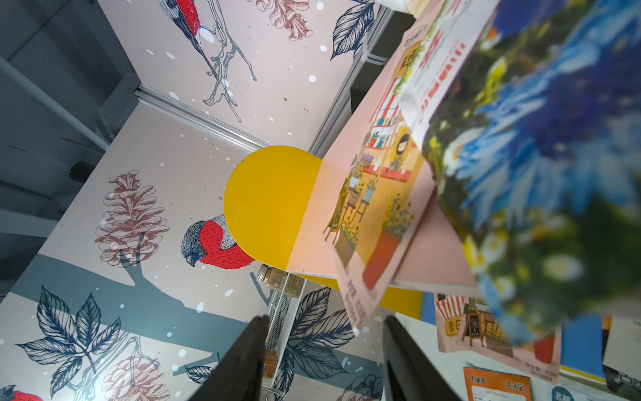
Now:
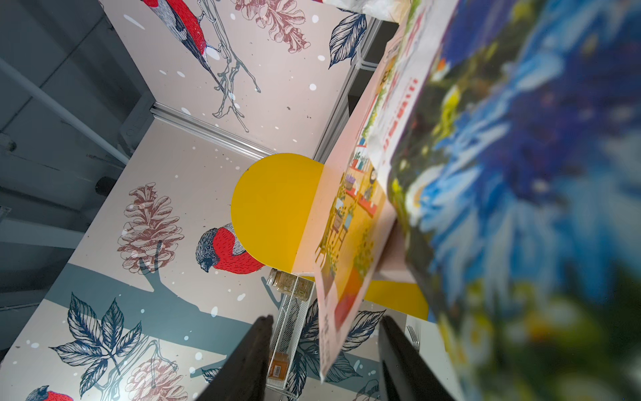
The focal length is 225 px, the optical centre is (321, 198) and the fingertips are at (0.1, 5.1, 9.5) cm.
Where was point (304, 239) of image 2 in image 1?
[301, 235]
